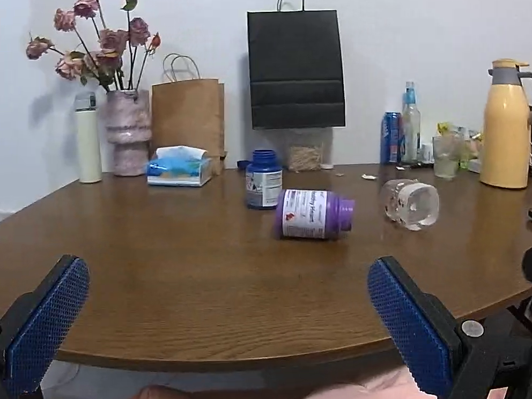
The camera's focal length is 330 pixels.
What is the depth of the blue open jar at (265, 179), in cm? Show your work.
Actual size ≈ 6.2 cm
Opposite edges: (246, 178), (281, 180)
Size in the image = sqrt((281 - 246)^2 + (180 - 178)^2) = 35 px
Depth = focal length * actual size / size in the image = 330 * 6.2 / 35 = 58.5 cm
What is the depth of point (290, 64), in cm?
84.5
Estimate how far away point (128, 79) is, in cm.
87.8
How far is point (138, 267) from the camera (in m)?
0.36
